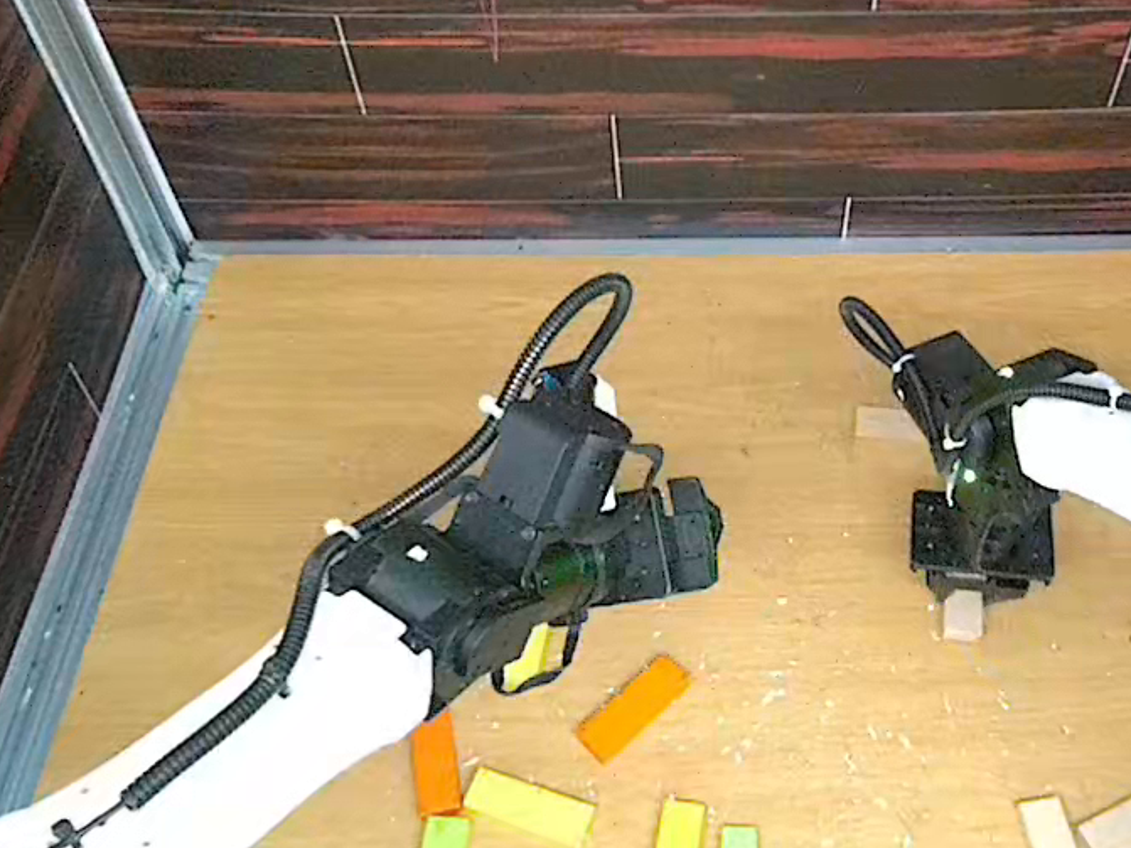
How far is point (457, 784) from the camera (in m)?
0.880
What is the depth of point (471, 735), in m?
0.917
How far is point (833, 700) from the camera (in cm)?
92.8
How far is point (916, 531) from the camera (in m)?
0.897
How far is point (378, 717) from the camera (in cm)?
53.1
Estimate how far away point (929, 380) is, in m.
0.838
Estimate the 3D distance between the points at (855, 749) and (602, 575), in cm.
31.5
